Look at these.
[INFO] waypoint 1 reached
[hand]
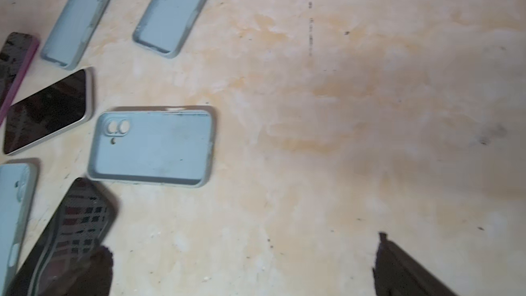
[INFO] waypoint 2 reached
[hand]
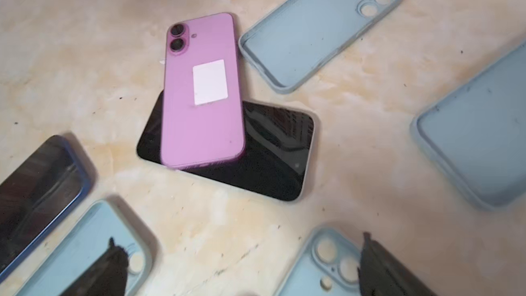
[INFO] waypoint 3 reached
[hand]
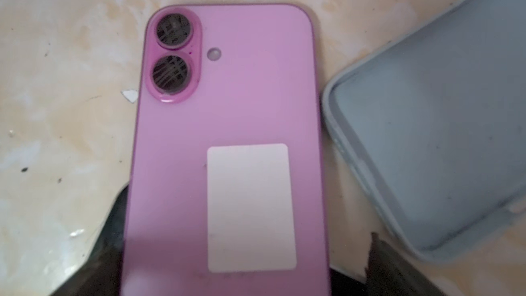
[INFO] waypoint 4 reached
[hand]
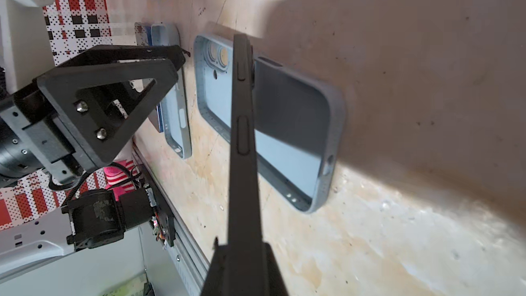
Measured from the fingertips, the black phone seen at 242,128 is five centimetres away.
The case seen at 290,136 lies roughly eight centimetres from the fingertips.
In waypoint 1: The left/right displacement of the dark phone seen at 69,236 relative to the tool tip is eighteen centimetres left.
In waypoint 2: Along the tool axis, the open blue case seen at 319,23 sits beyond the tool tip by twenty centimetres.
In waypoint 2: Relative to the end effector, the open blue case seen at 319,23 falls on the right.
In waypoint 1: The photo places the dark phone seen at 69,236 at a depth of twenty-eight centimetres.
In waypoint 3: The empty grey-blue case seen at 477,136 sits ten centimetres from the gripper's fingertips.
